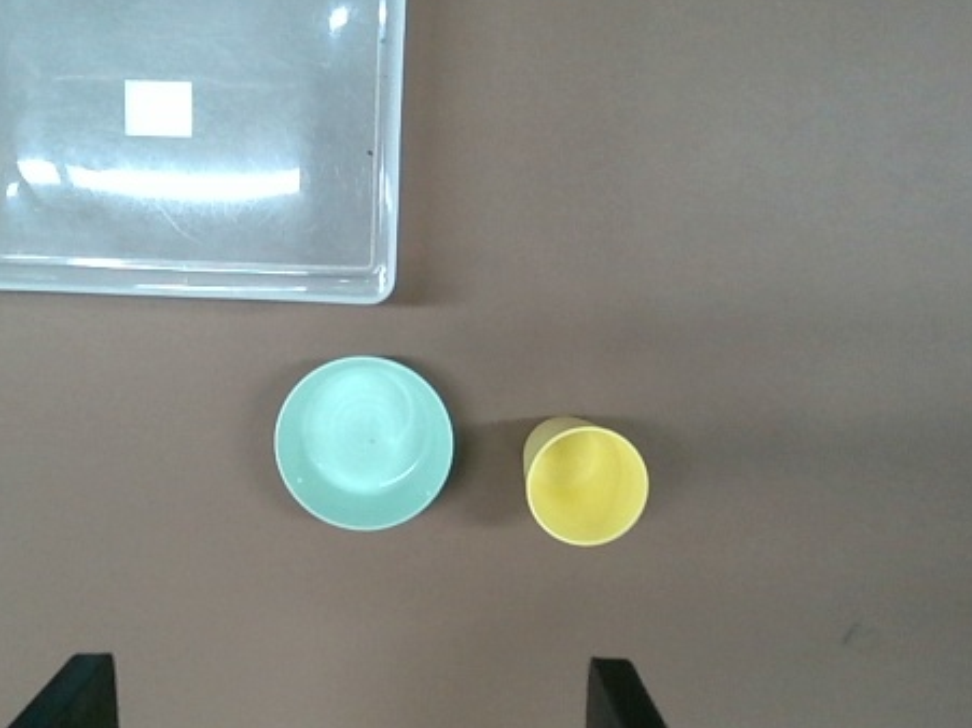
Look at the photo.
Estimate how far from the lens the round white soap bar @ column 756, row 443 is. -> The camera can't see the round white soap bar from here.
